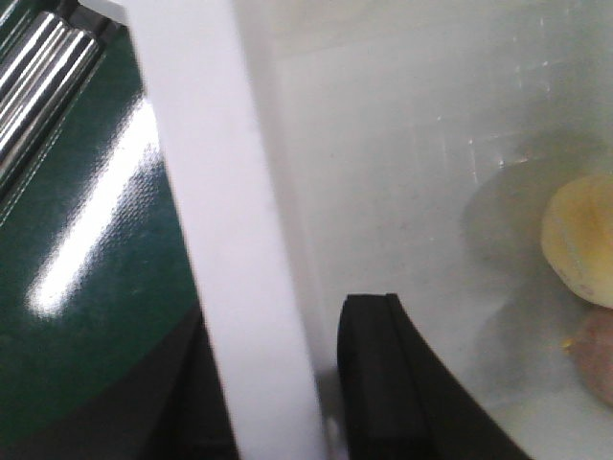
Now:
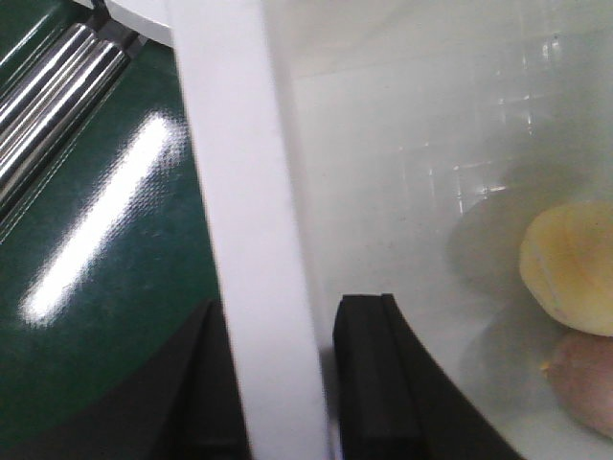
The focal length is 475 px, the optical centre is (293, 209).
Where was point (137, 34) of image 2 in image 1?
[109, 20]
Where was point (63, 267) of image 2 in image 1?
[48, 275]
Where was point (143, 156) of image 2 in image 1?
[124, 153]
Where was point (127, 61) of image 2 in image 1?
[101, 50]
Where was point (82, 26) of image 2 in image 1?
[50, 14]
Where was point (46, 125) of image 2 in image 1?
[20, 125]
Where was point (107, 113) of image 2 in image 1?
[83, 108]
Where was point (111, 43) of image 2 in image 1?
[82, 32]
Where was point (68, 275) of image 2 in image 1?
[54, 283]
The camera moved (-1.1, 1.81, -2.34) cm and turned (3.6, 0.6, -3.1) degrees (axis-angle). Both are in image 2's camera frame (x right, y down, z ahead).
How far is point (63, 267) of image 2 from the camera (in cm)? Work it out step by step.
In image 1: (48, 275)
Lens distortion: small
Without the rotation = (48, 275) rotated by (-3.6, -0.6, 3.1) degrees = (35, 292)
Shift in x = 35 - 63 = -28 px
Pixels from centre = 35 - 293 = -258 px
Depth = (focal length · move right - pixels from centre · move ahead) / shift = (475 · (-1.1) - (-258) · (-2.34)) / (-28) = (-522.5 - 603.72) / (-28) = -1126.22 / (-28) = 40.2 cm
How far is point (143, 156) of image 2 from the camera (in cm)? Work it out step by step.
In image 1: (124, 153)
Lens distortion: small
Without the rotation = (124, 153) rotated by (-3.6, -0.6, 3.1) degrees = (122, 174)
Shift in x = 122 - 143 = -21 px
Pixels from centre = 122 - 293 = -171 px
Depth = (focal length · move right - pixels from centre · move ahead) / shift = (475 · (-1.1) - (-171) · (-2.34)) / (-21) = (-522.5 - 400.14) / (-21) = -922.64 / (-21) = 43.9 cm
